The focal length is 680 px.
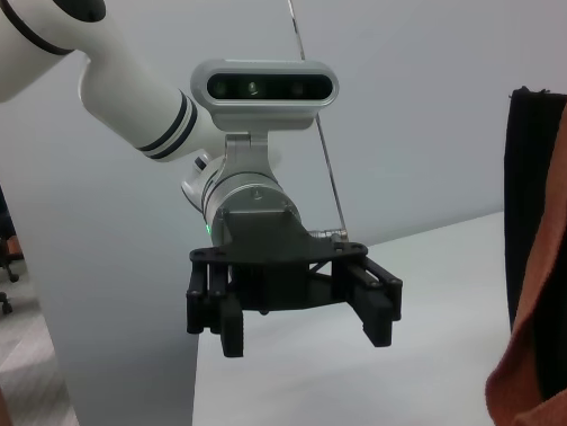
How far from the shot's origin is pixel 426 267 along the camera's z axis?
74.8 cm

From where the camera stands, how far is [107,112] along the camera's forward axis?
0.497 metres

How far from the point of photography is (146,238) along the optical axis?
2.844ft

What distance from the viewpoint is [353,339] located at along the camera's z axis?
0.614m

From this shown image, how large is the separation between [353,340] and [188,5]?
0.456 meters

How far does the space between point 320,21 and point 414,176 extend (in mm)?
230

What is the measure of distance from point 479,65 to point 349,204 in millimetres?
239

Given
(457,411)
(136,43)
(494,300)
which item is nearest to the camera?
(457,411)

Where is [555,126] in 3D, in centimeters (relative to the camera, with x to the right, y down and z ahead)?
(12.5, -4.0, 31.8)

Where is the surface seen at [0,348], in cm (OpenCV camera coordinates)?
(-117.1, 56.0, 284.7)

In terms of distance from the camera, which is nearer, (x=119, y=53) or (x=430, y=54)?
(x=119, y=53)

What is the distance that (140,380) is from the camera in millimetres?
905

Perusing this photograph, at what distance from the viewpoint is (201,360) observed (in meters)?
0.662

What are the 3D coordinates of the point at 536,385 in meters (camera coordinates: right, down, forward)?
(0.118, 0.081, 0.326)

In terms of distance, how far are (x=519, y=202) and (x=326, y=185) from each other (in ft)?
1.750

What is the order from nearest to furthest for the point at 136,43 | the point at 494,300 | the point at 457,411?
the point at 457,411 → the point at 494,300 → the point at 136,43

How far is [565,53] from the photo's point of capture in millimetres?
866

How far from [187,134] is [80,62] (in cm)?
35.3

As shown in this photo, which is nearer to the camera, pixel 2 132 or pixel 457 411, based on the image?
pixel 457 411

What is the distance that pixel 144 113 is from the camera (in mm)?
505

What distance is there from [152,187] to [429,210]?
358 millimetres

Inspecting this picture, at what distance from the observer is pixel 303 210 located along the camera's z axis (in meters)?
0.883
